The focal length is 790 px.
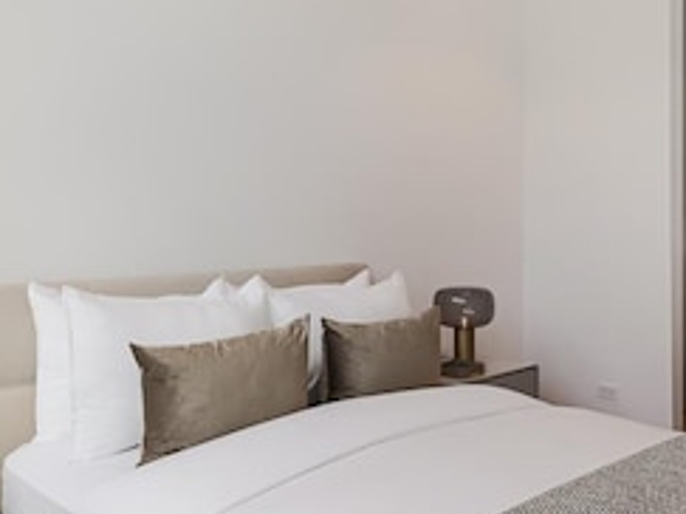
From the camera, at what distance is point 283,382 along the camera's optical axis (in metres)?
2.35

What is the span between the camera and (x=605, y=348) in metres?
3.96

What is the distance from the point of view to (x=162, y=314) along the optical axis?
243 cm

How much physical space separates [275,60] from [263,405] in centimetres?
152

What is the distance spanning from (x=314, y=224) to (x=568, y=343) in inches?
65.4

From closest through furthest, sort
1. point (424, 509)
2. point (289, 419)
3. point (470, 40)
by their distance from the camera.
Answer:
point (424, 509) → point (289, 419) → point (470, 40)

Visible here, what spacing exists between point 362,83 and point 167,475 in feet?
6.91

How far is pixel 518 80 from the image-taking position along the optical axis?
429 centimetres

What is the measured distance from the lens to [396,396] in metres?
2.48

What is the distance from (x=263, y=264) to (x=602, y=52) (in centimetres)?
210

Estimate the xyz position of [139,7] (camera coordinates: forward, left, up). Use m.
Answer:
(2.83, 0.69, 0.88)

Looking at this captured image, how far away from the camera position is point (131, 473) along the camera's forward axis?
2065 millimetres

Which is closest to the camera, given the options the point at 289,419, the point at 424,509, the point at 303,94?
the point at 424,509

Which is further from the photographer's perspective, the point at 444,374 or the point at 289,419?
the point at 444,374

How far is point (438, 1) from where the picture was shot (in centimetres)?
384

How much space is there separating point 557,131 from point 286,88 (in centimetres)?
167

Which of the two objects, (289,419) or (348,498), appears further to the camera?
(289,419)

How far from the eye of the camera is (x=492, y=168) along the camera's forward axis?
415 cm

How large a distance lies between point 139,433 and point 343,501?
0.82 metres

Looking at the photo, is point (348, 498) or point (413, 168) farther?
point (413, 168)

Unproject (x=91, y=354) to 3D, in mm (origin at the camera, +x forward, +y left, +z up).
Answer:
(2312, 687, -270)

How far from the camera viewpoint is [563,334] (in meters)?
4.17

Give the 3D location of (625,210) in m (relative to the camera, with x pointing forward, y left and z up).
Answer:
(3.84, -1.45, 0.24)
